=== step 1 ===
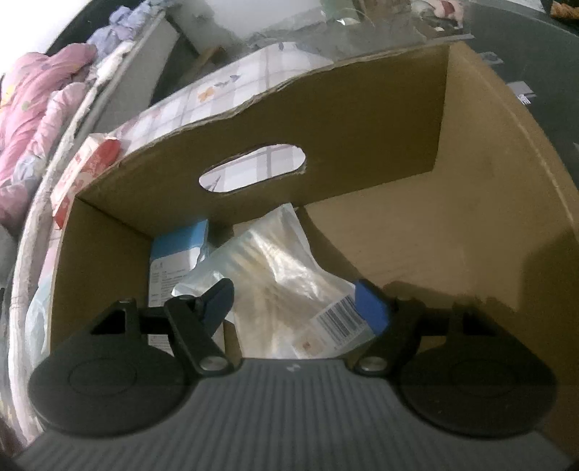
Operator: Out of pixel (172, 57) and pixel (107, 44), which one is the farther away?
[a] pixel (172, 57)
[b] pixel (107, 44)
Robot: a
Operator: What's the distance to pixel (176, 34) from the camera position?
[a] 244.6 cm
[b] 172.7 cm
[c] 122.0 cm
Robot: c
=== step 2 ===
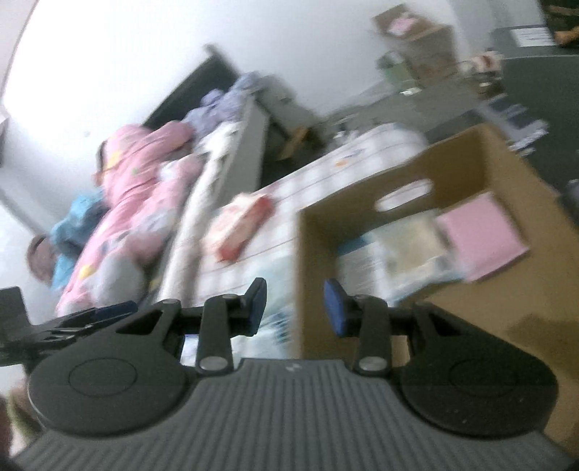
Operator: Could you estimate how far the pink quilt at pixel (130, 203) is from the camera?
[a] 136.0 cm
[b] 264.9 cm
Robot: a
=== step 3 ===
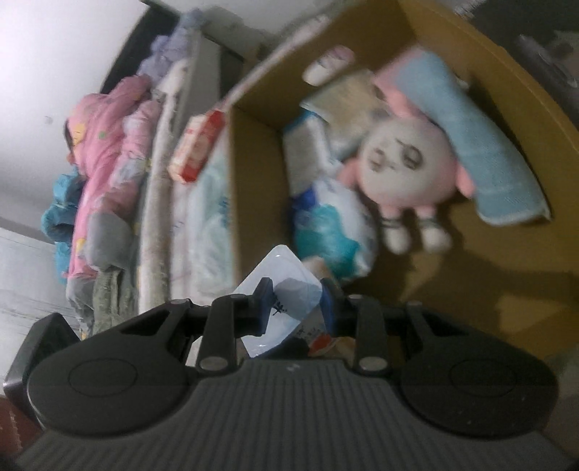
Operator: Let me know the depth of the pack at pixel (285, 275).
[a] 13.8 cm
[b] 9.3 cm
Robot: a
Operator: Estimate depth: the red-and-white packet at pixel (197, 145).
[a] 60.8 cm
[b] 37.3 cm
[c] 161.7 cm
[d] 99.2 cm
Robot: a
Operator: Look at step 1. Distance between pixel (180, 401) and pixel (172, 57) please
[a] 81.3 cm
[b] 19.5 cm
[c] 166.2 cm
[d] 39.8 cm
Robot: c
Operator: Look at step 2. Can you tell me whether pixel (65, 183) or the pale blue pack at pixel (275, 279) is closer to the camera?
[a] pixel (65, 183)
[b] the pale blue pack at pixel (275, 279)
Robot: b
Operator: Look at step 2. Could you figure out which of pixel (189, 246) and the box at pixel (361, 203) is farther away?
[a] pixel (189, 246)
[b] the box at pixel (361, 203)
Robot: a
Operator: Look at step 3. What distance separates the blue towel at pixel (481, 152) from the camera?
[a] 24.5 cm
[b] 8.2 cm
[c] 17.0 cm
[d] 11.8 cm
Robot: c
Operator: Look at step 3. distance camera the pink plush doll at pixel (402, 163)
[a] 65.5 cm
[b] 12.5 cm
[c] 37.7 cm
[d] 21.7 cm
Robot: d
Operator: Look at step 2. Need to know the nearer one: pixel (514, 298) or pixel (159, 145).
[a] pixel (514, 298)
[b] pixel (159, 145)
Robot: a
